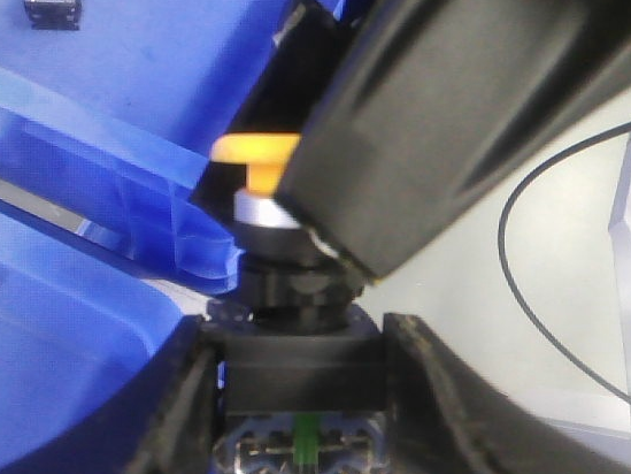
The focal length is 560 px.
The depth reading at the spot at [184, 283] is 13.4 inches.
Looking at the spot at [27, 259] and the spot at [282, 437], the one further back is the spot at [27, 259].
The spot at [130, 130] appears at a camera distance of 8.4 inches.
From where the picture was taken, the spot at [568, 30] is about 3.3 inches away.
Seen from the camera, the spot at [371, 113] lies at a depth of 3.2 inches.
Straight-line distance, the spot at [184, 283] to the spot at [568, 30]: 11.3 inches.
